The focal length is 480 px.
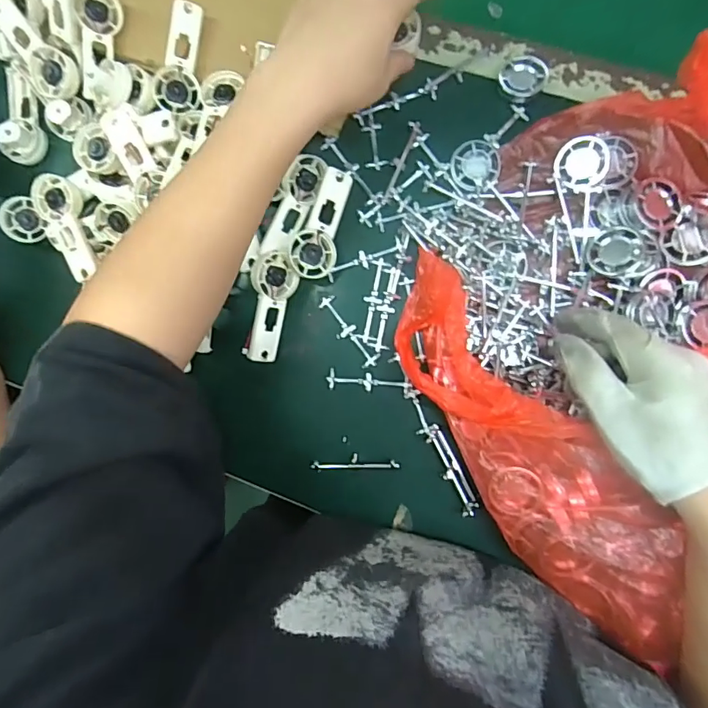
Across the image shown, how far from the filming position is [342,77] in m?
0.32

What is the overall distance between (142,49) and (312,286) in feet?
0.90

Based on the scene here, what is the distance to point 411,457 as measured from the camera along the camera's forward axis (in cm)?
40.5

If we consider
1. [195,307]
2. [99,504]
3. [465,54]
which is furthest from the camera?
[465,54]

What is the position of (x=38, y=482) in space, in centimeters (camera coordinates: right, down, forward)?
(-14.8, 6.0, 22.7)

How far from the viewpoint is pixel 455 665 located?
0.863ft

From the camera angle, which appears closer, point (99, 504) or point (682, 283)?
point (99, 504)

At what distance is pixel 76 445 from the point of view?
240mm

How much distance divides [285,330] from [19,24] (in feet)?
1.17

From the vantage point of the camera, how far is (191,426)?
0.32 metres

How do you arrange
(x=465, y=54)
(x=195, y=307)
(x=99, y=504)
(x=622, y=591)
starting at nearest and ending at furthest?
(x=99, y=504) < (x=195, y=307) < (x=622, y=591) < (x=465, y=54)

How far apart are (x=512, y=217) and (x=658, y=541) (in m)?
0.26

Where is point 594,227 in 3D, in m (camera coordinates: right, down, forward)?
(0.189, -0.099, 0.377)

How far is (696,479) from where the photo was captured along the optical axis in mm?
275

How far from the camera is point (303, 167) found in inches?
15.77

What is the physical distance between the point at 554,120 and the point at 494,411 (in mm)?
250

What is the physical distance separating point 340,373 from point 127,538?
0.23 metres

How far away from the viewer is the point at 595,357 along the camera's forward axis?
306 mm

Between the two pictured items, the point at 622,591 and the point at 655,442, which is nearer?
the point at 655,442

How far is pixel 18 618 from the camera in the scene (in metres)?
0.17

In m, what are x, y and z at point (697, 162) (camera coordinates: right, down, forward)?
(0.261, -0.145, 0.364)

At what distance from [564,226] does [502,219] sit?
0.162 ft
